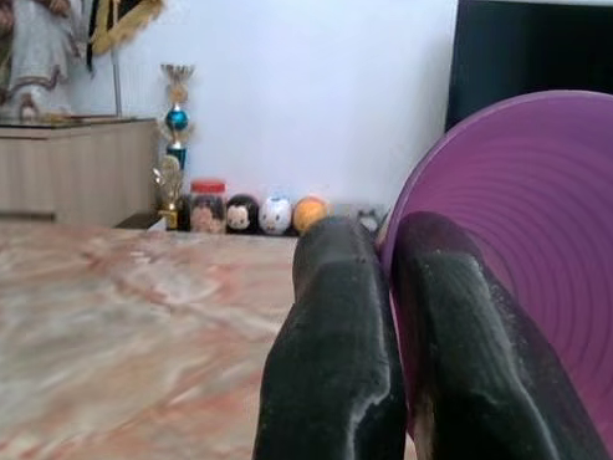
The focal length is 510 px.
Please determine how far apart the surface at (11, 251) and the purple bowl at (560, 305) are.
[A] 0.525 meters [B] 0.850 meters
B

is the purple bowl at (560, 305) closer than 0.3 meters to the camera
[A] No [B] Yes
B

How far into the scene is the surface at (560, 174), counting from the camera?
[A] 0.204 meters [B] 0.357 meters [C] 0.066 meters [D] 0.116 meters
D

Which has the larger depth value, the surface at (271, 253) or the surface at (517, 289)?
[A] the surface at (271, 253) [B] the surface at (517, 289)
A

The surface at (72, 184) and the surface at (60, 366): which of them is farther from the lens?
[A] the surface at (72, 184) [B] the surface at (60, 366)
A

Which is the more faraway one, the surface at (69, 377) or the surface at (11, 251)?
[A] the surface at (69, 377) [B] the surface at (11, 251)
B

